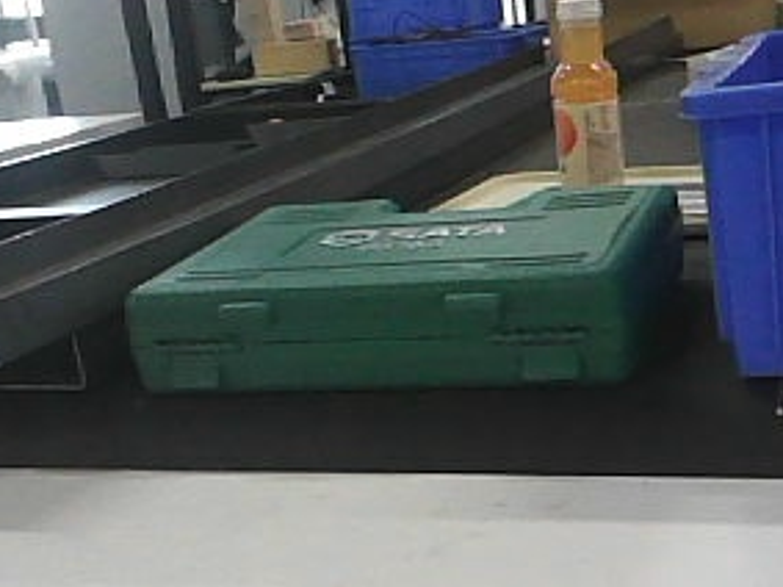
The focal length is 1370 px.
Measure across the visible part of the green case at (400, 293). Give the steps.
Physical size ≈ 37.0 cm
Opposite edges: (127, 305), (677, 281)
Size in pixels = √((677 - 127)² + (305 - 281)²) = 551 px
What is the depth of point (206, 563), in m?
0.76
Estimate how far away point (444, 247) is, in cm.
92.2
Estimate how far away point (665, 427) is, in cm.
81.2
